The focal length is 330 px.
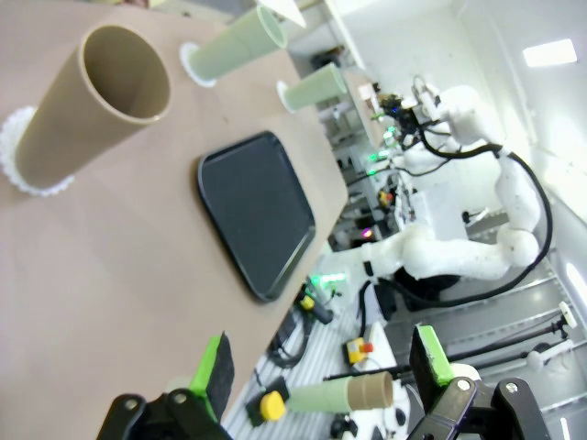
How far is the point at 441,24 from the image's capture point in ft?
12.951

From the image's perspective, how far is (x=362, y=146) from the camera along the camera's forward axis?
8.424 ft

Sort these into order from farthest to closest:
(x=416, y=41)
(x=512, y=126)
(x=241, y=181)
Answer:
(x=416, y=41) → (x=512, y=126) → (x=241, y=181)

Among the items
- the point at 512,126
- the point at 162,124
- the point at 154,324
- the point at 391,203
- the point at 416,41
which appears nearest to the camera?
the point at 154,324

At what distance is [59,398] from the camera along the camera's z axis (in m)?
0.215

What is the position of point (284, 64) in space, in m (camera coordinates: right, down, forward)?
(-0.024, -0.514, 0.988)

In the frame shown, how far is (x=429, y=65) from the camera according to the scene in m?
4.278

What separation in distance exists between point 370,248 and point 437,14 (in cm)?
466.5

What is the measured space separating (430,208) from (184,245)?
8.298ft

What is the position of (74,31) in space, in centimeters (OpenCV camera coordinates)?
(-28.4, -25.4, 31.7)

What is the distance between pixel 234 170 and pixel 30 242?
1.235ft

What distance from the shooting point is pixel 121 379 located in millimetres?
281

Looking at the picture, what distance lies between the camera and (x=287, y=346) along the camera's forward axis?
32.47 inches

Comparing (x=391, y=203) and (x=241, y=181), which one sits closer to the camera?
(x=241, y=181)

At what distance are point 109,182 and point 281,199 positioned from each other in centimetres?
40.3

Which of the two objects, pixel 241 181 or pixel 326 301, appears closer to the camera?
pixel 241 181

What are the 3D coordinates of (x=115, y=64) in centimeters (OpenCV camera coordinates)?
(-14.6, -13.3, 22.8)

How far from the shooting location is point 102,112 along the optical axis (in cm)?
17.7

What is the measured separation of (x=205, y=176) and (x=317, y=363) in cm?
68.5

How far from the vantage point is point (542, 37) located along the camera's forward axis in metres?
2.257

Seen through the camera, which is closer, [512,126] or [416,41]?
[512,126]

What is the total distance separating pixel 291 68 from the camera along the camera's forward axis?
103.6 cm

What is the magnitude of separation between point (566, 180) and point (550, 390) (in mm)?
2212
